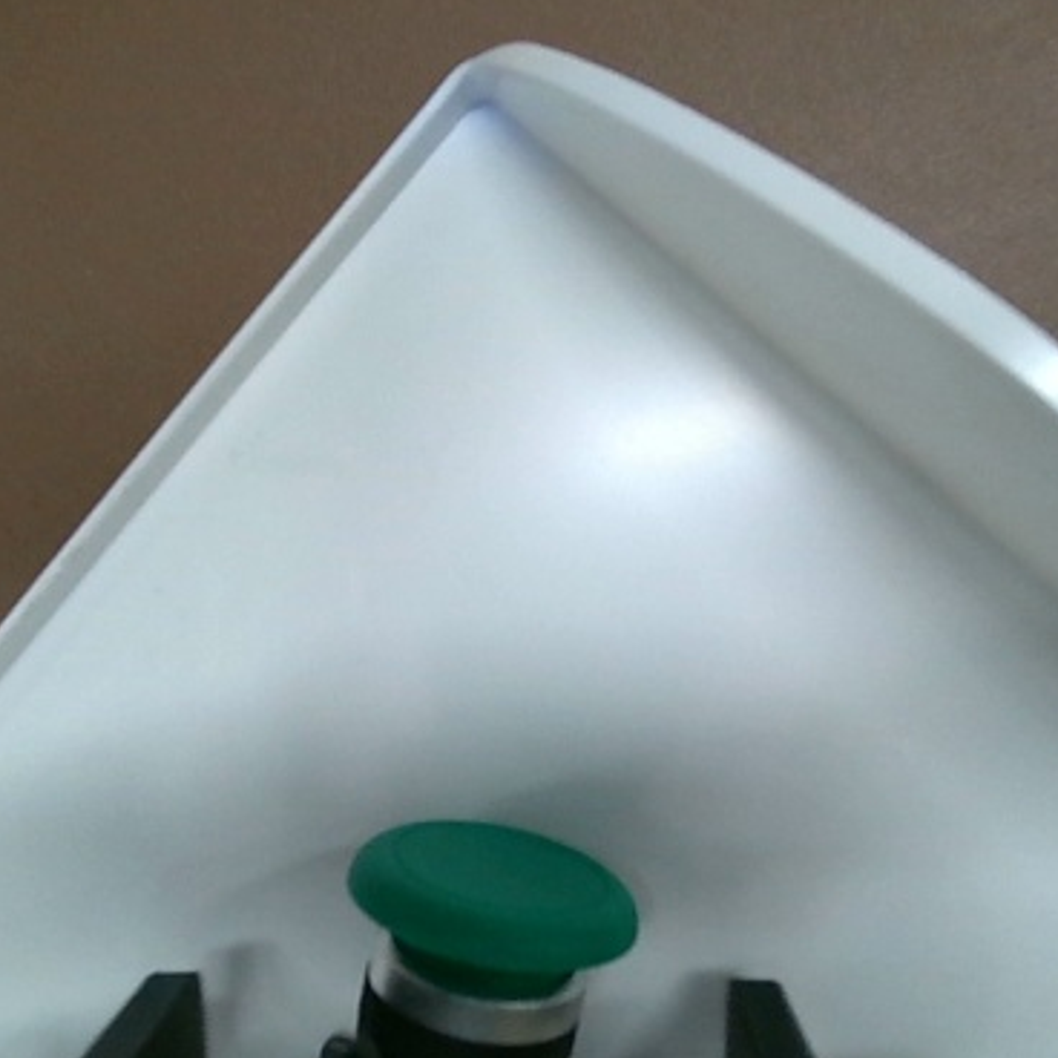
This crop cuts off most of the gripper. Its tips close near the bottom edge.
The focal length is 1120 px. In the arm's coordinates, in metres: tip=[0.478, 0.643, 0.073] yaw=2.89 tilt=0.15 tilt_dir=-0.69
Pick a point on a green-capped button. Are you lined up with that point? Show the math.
Green-capped button: at (493, 909)
Going straight down, the gripper lands at: (474, 1024)
Gap right in the image ≈ 0.007 m
Gap up in the image ≈ 0.025 m
Image right, in the arm's axes = (cos(yaw), sin(yaw)) = (cos(2.89), sin(2.89)) = (-0.969, 0.249)
Image up, in the arm's axes = (-sin(yaw), cos(yaw)) = (-0.249, -0.969)
Move = gap right × image right + gap up × image up = 0.007 × (-0.969, 0.249) + 0.025 × (-0.249, -0.969) = (-0.013, -0.022) m
Goal = tip + move = (0.478, 0.643) + (-0.013, -0.022) = (0.465, 0.621) m
Distance to move = √((-0.013)² + (-0.022)²) = 0.026 m
Lined up (within 0.02 m)? 0.026 ≥ 0.02, so no
